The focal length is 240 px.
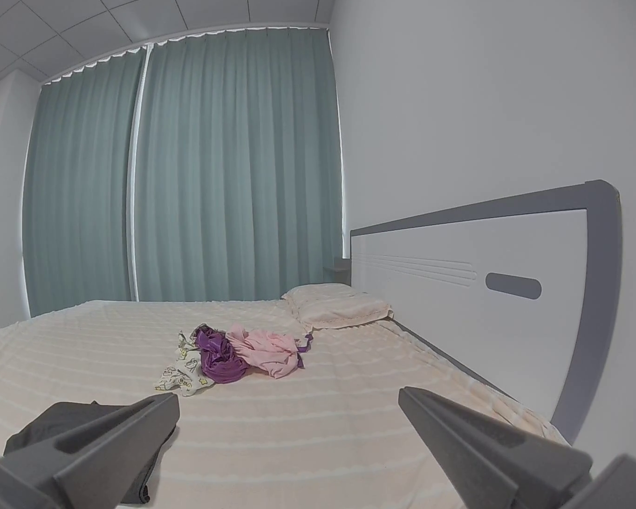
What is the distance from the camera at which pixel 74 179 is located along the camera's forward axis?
1.528 m

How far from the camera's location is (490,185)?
535mm

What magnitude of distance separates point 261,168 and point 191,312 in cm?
123.4

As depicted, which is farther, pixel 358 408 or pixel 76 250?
pixel 76 250

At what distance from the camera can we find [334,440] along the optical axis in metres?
0.374

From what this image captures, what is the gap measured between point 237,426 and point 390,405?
33.8 cm

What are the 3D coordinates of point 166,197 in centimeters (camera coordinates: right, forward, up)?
(-122.6, 172.2, 48.8)

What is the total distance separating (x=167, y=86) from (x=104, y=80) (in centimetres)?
79.0

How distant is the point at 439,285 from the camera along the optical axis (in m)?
0.728

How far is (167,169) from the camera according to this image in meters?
1.718

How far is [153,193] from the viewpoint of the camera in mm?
1701

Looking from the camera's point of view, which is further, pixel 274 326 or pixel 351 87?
pixel 351 87

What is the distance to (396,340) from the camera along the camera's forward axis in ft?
2.749

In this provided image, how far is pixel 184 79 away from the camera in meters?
1.716

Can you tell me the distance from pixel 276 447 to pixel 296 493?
10.6 cm

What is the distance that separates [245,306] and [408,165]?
3.743ft

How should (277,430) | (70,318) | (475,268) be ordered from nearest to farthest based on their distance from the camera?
(277,430)
(475,268)
(70,318)

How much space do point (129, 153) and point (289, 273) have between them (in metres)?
1.779

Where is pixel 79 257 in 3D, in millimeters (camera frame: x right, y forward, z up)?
(-2150, 1562, 23)

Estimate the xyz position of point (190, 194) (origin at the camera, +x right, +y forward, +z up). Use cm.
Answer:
(-101.4, 175.9, 50.1)

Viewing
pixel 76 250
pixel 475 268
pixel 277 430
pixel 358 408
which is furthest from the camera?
pixel 76 250

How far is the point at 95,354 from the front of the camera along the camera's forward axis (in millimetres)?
581

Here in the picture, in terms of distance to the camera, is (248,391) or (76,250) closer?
(248,391)
